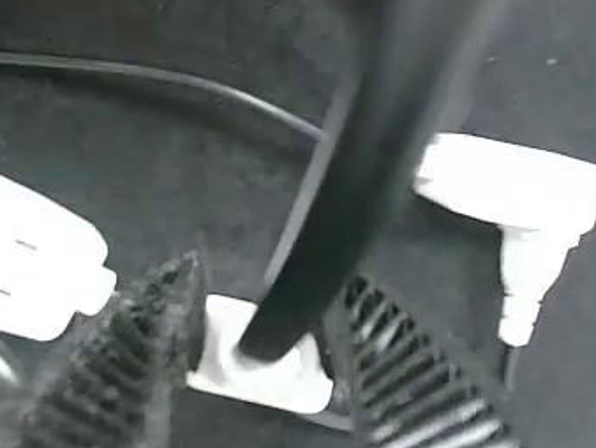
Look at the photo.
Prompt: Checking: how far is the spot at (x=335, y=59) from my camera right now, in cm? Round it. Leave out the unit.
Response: 22

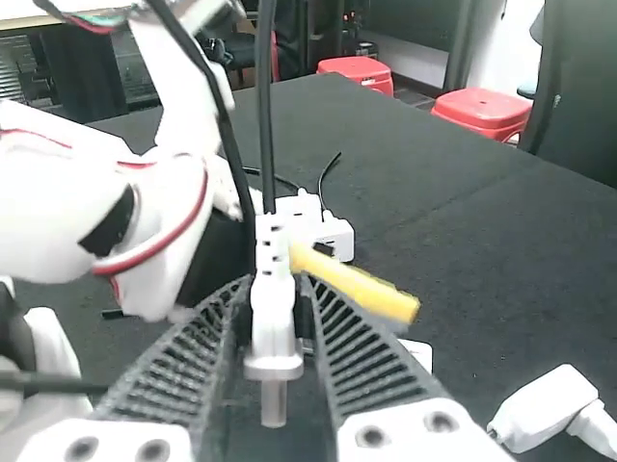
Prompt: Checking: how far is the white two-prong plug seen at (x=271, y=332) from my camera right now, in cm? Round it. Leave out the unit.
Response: 12

